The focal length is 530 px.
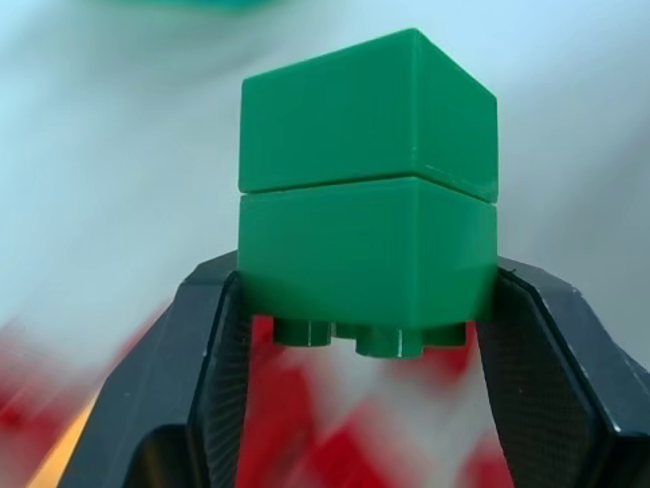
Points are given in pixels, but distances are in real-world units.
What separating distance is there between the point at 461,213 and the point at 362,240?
0.018 meters

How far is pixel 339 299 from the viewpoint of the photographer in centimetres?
7.9

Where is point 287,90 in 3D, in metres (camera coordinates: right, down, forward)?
(-0.006, -0.026, 0.089)

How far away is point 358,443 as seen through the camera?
0.172m

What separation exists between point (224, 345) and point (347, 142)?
0.117ft

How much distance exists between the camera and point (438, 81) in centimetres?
8.2

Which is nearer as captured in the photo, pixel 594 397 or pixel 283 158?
pixel 594 397

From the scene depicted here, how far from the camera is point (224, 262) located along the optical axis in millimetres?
96

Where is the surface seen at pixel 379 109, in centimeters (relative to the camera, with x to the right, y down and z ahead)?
(0.8, -2.0, 8.0)

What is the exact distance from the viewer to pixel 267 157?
0.090 m

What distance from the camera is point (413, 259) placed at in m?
0.074

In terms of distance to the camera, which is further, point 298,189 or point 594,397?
point 298,189

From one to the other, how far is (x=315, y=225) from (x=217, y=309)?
20 millimetres

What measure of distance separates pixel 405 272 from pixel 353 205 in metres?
0.013

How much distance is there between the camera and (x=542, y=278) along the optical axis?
0.275 feet

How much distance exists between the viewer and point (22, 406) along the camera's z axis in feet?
0.615

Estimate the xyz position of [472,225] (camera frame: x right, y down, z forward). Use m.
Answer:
(0.024, -0.003, 0.086)

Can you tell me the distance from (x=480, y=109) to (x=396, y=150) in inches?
0.97

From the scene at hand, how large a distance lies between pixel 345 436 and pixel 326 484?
0.016 metres

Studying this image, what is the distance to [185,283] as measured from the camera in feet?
0.270
